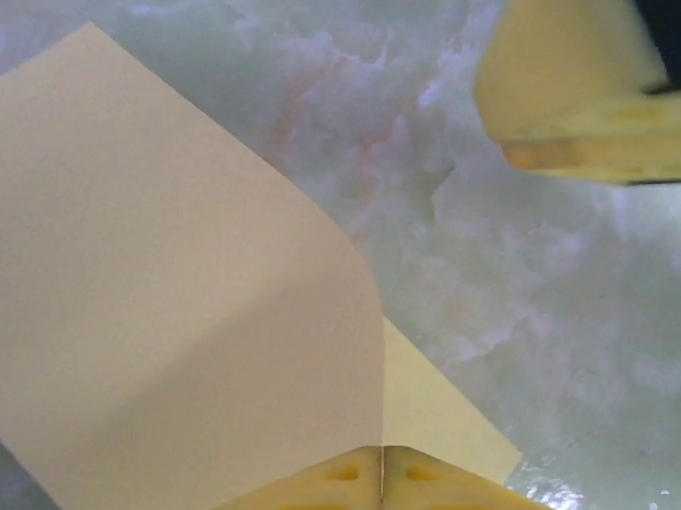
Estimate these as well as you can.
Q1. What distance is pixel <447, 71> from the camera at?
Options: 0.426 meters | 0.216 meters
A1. 0.216 meters

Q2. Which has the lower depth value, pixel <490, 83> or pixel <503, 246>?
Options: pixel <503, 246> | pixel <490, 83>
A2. pixel <490, 83>

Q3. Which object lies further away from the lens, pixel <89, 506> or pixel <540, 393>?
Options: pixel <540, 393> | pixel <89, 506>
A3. pixel <540, 393>

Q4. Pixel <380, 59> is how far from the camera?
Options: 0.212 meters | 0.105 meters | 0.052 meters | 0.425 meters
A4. 0.212 meters

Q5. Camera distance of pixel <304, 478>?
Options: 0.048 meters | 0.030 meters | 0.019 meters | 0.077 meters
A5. 0.077 meters

